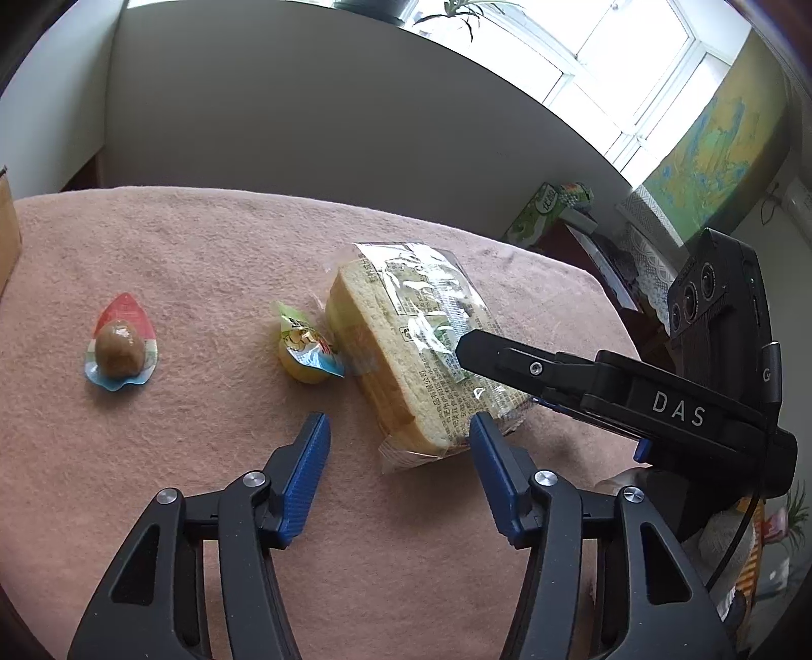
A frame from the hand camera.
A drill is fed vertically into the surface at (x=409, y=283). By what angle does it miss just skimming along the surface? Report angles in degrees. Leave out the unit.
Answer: 84
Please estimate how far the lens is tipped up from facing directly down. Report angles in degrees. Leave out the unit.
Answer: 45
